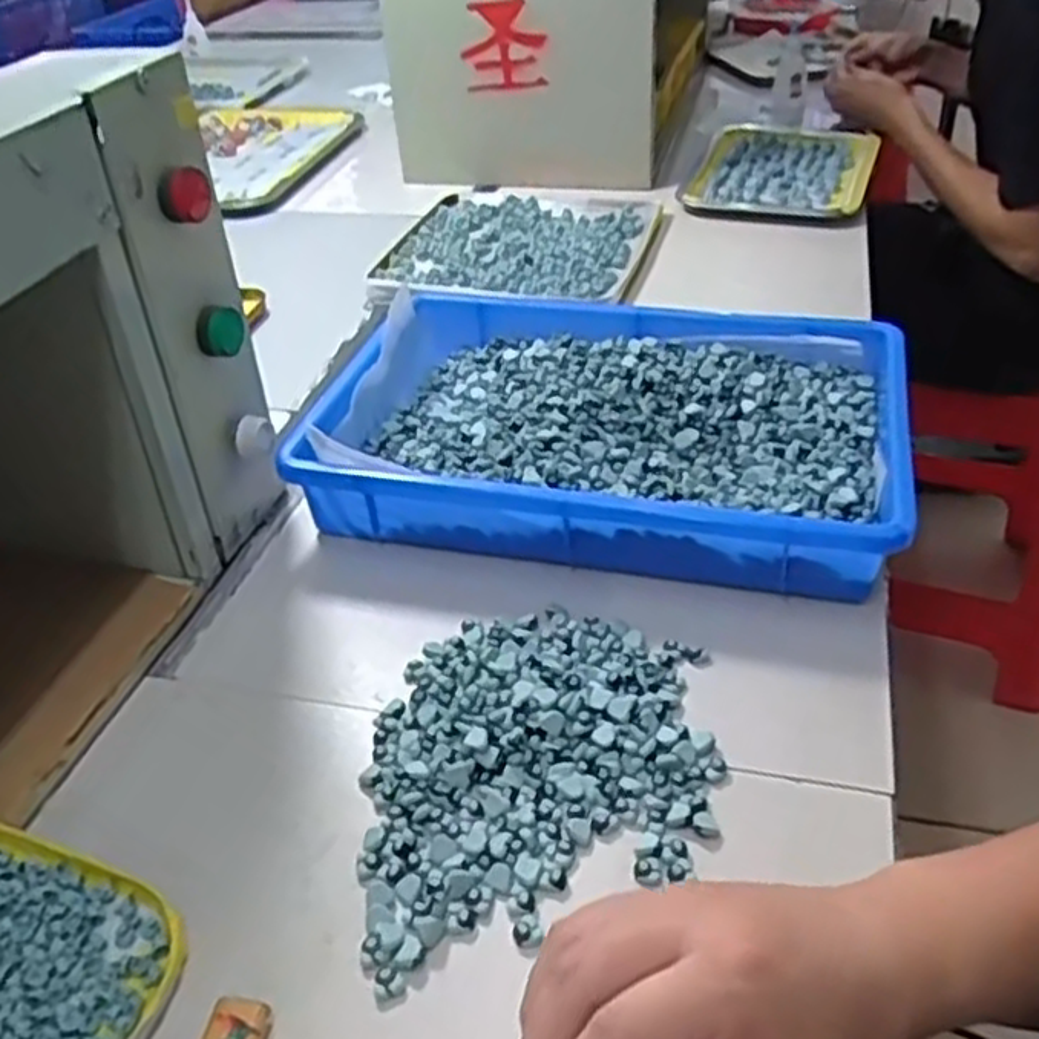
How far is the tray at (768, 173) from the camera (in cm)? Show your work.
Edges: (695, 171), (869, 182)
Actual size ≈ 19.1 cm
Apparent size = √((869 − 695)² + (182 − 171)²) = 174 px
Focal length ≈ 990 px
Distance from the camera = focal length × actual size / apparent size = 990 × 19.1 / 174 = 108.7 cm
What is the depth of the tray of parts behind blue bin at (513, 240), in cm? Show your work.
Edges: (389, 248), (650, 246)
Actual size ≈ 25.6 cm
Apparent size = √((650 − 389)² + (248 − 246)²) = 261 px
Distance from the camera = focal length × actual size / apparent size = 990 × 25.6 / 261 = 97.1 cm
